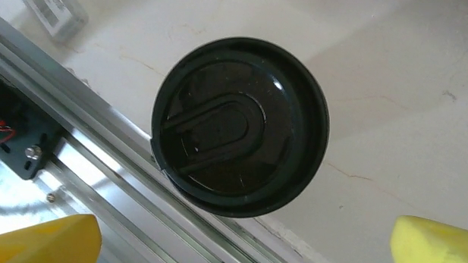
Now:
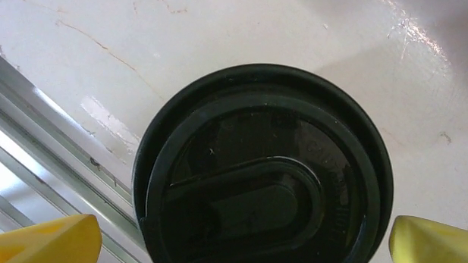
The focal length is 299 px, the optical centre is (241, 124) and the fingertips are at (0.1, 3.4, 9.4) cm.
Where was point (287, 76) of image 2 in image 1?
[243, 42]
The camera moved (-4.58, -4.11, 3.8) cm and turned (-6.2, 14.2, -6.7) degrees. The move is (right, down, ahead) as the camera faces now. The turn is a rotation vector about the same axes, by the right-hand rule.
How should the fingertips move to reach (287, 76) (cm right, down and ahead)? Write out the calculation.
In image 1: (243, 42)
Lens distortion: small
Corrected for the turn = (243, 42) rotated by (6.2, -14.2, 6.7) degrees = (179, 0)
Parallax in x = 179 − 287 = -108 px
Pixels from centre = 179 − 241 = -62 px
Depth = (focal length × move right − pixels from centre × move ahead) ÷ parallax = (299 × (-4.58) − (-62) × 3.8) ÷ (-108) = (-1369.42 − (-235.6)) ÷ (-108) = -1133.82 ÷ (-108) = 10.5 cm
Right of the camera = (x − centre x) × depth ÷ focal length = (287 − 241) × 10.5 ÷ 299 = 1.6 cm
Down from the camera = (y − centre y) × depth ÷ focal length = (76 − 124) × 10.5 ÷ 299 = -1.7 cm
Offset = (right, down, depth) − fingertips = (1.6, -1.7, 10.5) − (0.1, 3.4, 9.4) = (1.5, -5.1, 1.1) cm
Between the fingers? no
